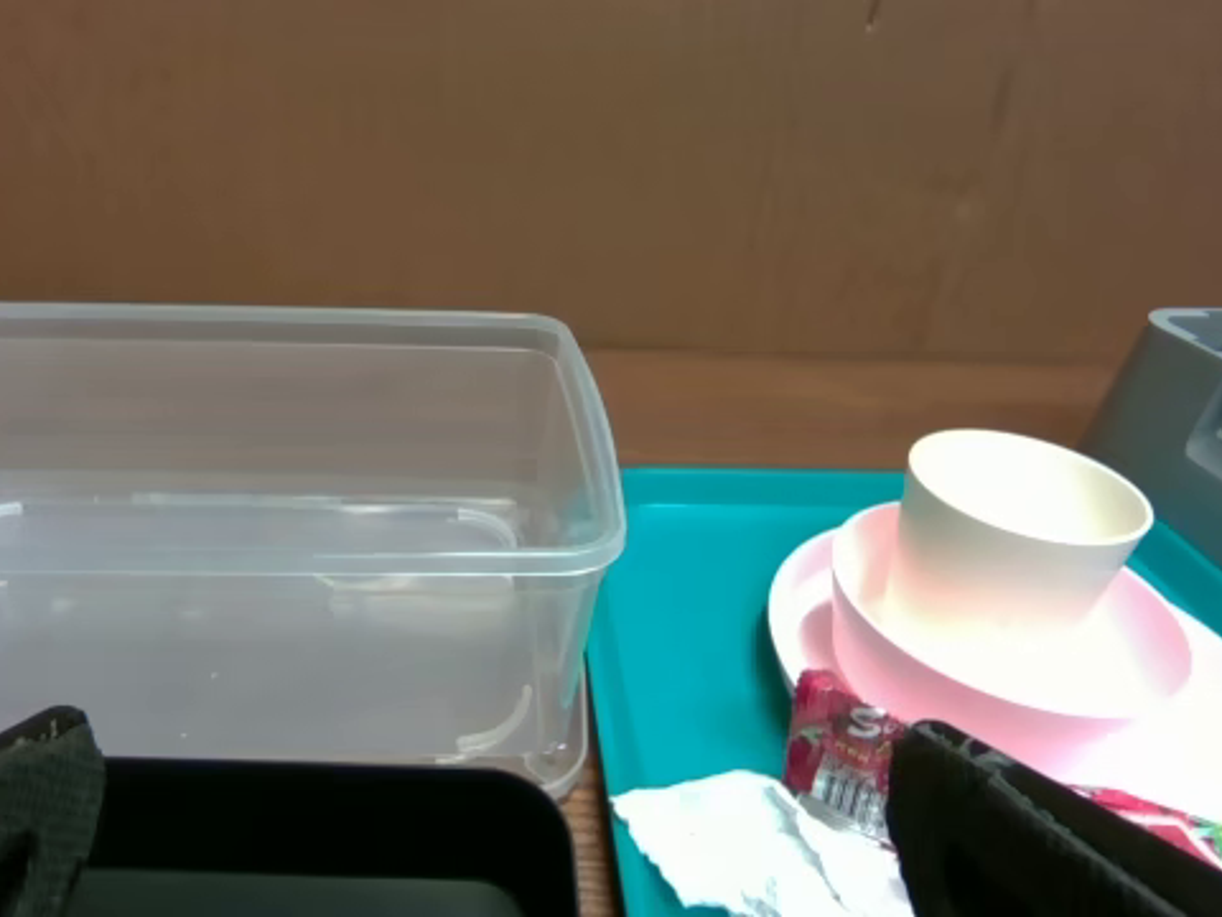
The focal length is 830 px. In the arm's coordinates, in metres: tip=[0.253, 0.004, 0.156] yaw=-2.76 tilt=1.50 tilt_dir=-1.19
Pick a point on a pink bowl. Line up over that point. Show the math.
Pink bowl: pixel (1019, 709)
Going straight down, the gripper lands: below the image
Gap right in the image: about 0.169 m
Gap up in the image: about 0.118 m
Image right, in the arm's axes = (cos(yaw), sin(yaw)) = (cos(-2.76), sin(-2.76)) = (-0.928, -0.372)
Image up, in the arm's axes = (-sin(yaw), cos(yaw)) = (0.372, -0.928)
Move = gap right * image right + gap up * image up = 0.169 * (-0.928, -0.372) + 0.118 * (0.372, -0.928) = (-0.113, -0.172) m
Target = tip + move = (0.253, 0.004) + (-0.113, -0.172) = (0.140, -0.168) m
Length of the move = sqrt((-0.113)^2 + (-0.172)^2) = 0.206 m
Lined up already (within 0.02 m)? 0.206 >= 0.02, so no
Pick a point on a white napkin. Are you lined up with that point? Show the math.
White napkin: pixel (747, 857)
Going straight down, the gripper lands: below the image
Gap right in the image: about 0.083 m
Gap up in the image: about 0.089 m
Image right, in the arm's axes = (cos(yaw), sin(yaw)) = (cos(-2.76), sin(-2.76)) = (-0.928, -0.372)
Image up, in the arm's axes = (-sin(yaw), cos(yaw)) = (0.372, -0.928)
Move = gap right * image right + gap up * image up = 0.083 * (-0.928, -0.372) + 0.089 * (0.372, -0.928) = (-0.044, -0.113) m
Target = tip + move = (0.253, 0.004) + (-0.044, -0.113) = (0.209, -0.109) m
Length of the move = sqrt((-0.044)^2 + (-0.113)^2) = 0.121 m
Lined up (within 0.02 m)? 0.121 >= 0.02, so no
